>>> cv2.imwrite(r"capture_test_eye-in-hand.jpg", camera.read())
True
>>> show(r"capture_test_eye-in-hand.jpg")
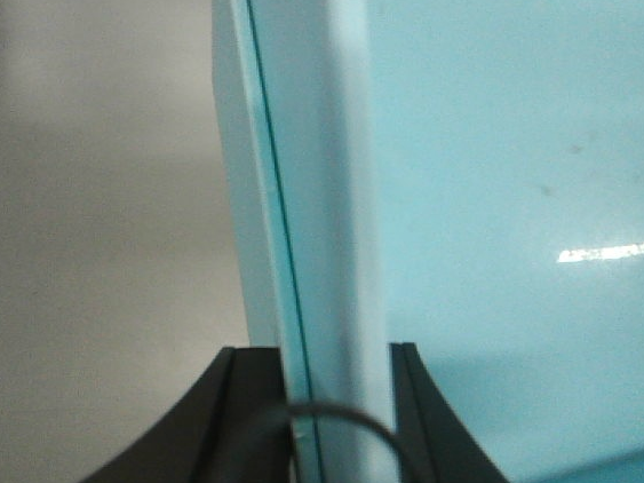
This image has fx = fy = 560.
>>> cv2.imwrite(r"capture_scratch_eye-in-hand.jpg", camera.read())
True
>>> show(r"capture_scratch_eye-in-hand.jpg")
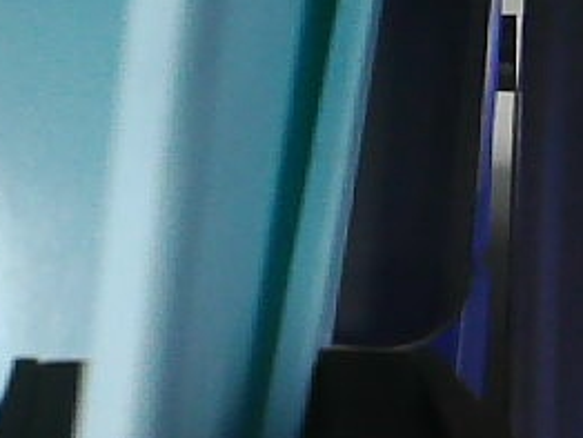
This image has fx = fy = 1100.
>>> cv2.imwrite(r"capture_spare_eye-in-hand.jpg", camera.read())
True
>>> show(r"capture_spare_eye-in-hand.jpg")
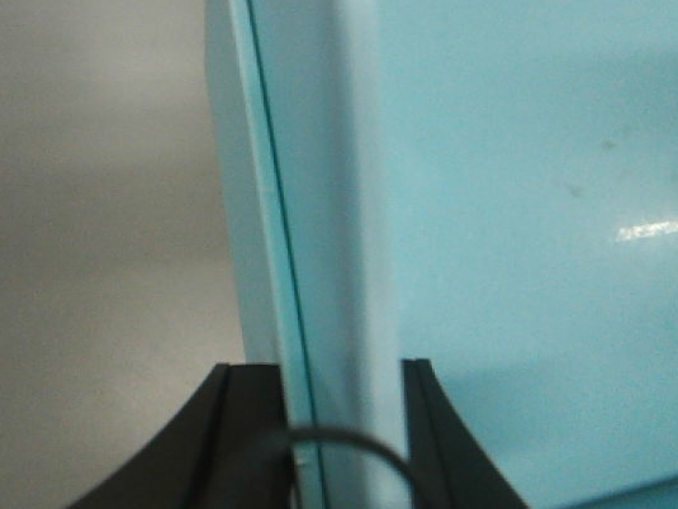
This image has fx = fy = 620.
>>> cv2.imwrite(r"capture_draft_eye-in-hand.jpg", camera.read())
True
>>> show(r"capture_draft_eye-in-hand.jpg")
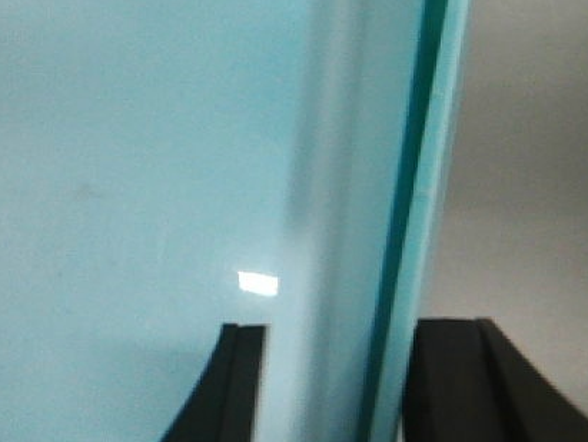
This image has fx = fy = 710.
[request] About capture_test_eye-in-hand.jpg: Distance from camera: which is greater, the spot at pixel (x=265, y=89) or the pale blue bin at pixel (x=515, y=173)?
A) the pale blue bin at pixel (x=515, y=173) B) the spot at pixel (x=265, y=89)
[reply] A
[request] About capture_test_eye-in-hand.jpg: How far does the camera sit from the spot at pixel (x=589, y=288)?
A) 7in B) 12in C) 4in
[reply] A
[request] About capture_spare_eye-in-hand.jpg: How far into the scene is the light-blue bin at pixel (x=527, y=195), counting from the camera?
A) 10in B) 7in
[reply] B
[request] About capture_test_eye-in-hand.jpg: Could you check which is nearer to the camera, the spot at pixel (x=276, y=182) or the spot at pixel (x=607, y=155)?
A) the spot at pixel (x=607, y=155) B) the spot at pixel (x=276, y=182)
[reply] B
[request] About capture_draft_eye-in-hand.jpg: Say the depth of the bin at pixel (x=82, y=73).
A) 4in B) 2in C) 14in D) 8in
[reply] D
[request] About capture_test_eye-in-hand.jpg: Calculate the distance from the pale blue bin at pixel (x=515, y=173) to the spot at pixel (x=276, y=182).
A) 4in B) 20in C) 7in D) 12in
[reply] A
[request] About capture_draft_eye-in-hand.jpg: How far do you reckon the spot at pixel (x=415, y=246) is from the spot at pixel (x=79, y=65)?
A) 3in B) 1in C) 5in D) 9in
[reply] C
